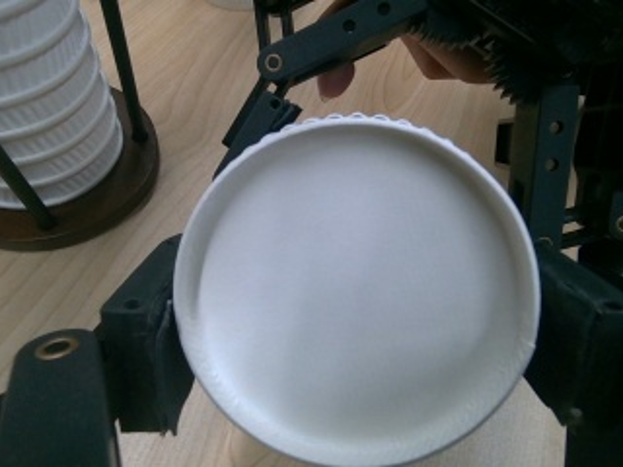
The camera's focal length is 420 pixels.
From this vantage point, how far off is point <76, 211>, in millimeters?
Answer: Point <76, 211> sits about 195 mm away.
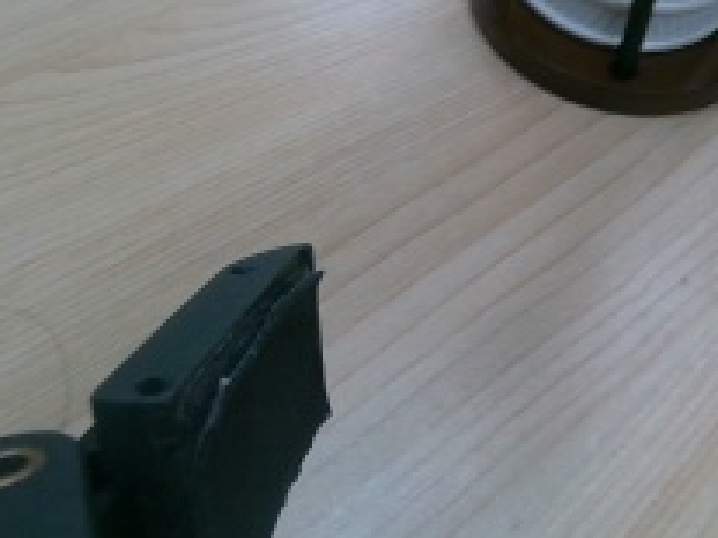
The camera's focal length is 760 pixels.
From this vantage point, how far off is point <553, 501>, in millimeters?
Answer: Point <553, 501> sits about 164 mm away.
